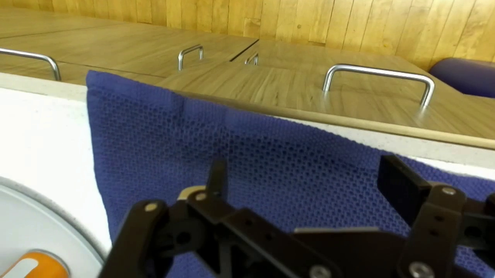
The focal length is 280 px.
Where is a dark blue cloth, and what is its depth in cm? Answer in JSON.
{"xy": [303, 170], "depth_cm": 21.1}
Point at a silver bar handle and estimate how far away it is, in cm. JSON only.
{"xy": [341, 66], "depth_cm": 29.0}
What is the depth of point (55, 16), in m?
0.902
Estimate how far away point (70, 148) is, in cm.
24.7
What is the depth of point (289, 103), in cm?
25.6
